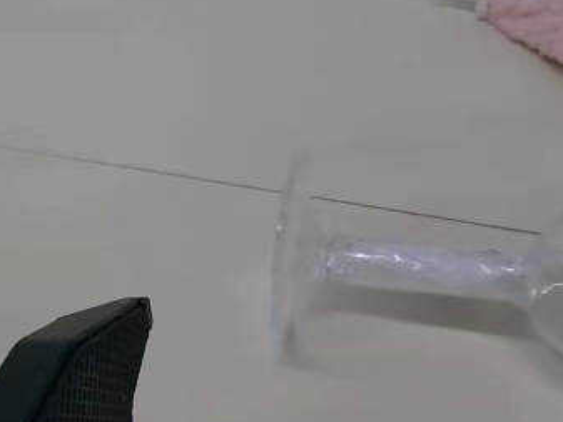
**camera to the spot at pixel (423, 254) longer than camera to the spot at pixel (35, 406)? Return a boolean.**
True

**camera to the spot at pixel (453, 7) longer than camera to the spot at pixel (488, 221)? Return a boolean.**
True

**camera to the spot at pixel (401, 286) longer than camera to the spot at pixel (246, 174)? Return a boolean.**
False

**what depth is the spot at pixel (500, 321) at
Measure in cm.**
Around 23.1 centimetres

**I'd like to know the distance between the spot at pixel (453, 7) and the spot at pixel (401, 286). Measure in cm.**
Around 24.6 centimetres

